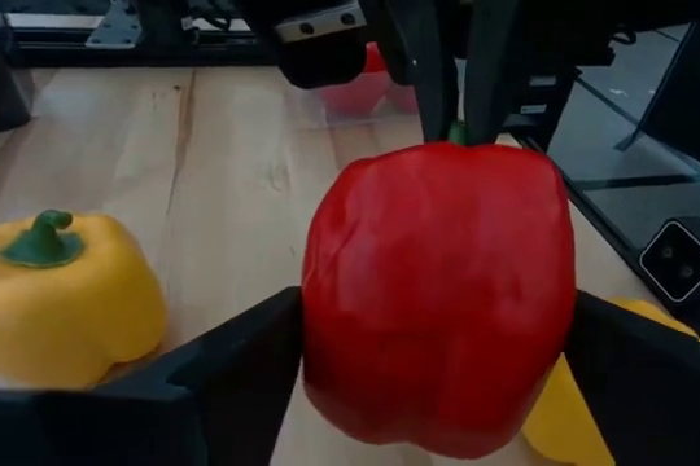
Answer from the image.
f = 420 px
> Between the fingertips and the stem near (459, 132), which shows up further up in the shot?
The stem near (459, 132)
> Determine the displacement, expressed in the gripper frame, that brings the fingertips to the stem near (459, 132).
Right 0.8 cm / up 4.1 cm / forward 3.7 cm
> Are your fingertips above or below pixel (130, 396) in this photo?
Above
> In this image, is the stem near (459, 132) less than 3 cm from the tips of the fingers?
Nope
